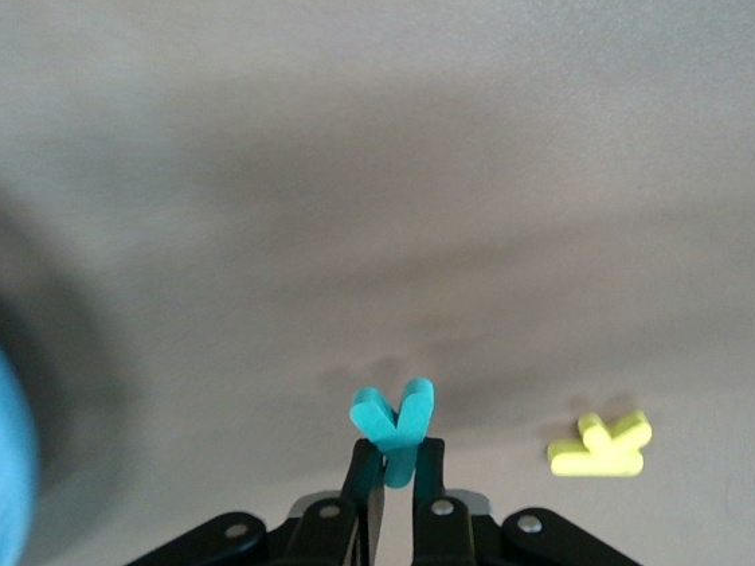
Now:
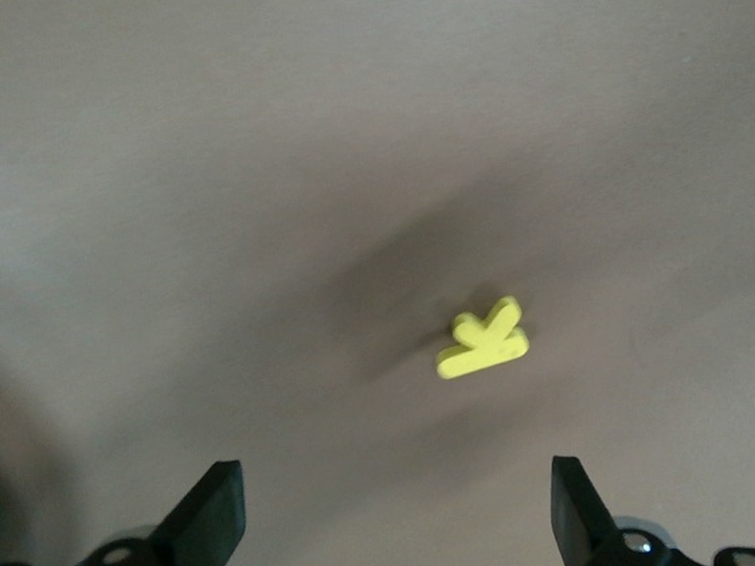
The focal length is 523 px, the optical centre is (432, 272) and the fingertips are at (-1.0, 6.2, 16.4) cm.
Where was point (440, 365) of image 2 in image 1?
[552, 457]
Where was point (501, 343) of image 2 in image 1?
[620, 457]
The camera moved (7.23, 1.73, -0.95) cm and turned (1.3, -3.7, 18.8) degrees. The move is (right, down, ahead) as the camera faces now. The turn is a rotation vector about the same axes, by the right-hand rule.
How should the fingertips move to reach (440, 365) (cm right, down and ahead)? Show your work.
In image 1: (552, 457)
Lens distortion: small
Without the rotation = (552, 457) rotated by (-1.3, 3.7, -18.8) degrees = (646, 419)
Parallax in x = 646 - 440 = 206 px
Pixels from centre = 646 - 432 = 214 px
Depth = (focal length × move right - pixels from centre × move ahead) / parallax = (523 × 7.23 - 214 × (-0.95)) / 206 = (3781.29 - (-203.3)) / 206 = 3984.59 / 206 = 19.3 cm
Right of the camera = (x - centre x) × depth / focal length = (440 - 432) × 19.3 / 523 = 0.3 cm
Down from the camera = (y - centre y) × depth / focal length = (365 - 272) × 19.3 / 523 = 3.4 cm
Offset = (right, down, depth) - fingertips = (0.3, 3.4, 19.3) - (-1.0, 6.2, 16.4) = (1.3, -2.8, 2.9) cm
Between the fingers? no
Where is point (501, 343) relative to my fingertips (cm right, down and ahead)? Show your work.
In image 1: (620, 457)
Lens distortion: small
Without the rotation = (620, 457) rotated by (-1.3, 3.7, -18.8) degrees = (714, 397)
Parallax in x = 714 - 501 = 213 px
Pixels from centre = 714 - 432 = 282 px
Depth = (focal length × move right - pixels from centre × move ahead) / parallax = (523 × 7.23 - 282 × (-0.95)) / 213 = (3781.29 - (-267.9)) / 213 = 4049.19 / 213 = 19.0 cm
Right of the camera = (x - centre x) × depth / focal length = (501 - 432) × 19.0 / 523 = 2.5 cm
Down from the camera = (y - centre y) × depth / focal length = (343 - 272) × 19.0 / 523 = 2.6 cm
Offset = (right, down, depth) - fingertips = (2.5, 2.6, 19.0) - (-1.0, 6.2, 16.4) = (3.5, -3.6, 2.6) cm
Between the fingers? no
